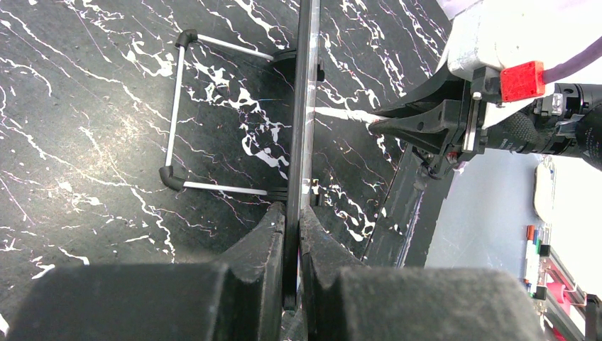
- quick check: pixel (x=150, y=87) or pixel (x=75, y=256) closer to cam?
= pixel (x=75, y=256)
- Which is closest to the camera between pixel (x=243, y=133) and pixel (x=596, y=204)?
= pixel (x=243, y=133)
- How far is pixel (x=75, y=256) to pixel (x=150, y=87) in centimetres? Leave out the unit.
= 15.3
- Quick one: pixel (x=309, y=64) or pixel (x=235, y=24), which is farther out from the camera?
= pixel (x=235, y=24)
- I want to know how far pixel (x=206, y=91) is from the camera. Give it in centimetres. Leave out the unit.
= 30.7
